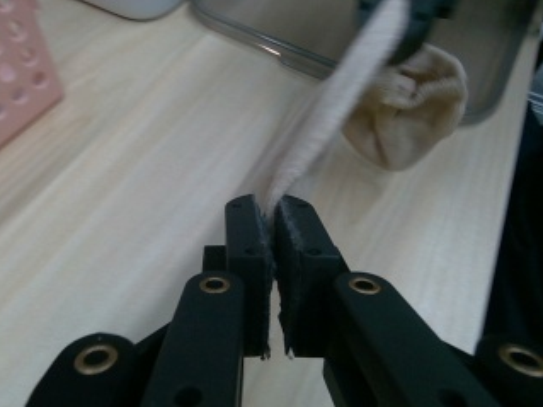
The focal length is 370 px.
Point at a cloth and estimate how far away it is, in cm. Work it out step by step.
Location: (407, 113)
Edges: (362, 155), (456, 61)
Apparent size = sqrt((456 - 362)^2 + (155 - 61)^2) = 133 px
Physical size: about 6.2 cm
Distance from the camera = focal length * physical size / apparent size = 370 * 6.2 / 133 = 17.2 cm
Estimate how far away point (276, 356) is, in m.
0.156
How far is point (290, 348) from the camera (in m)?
0.078
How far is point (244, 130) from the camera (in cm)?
22.5
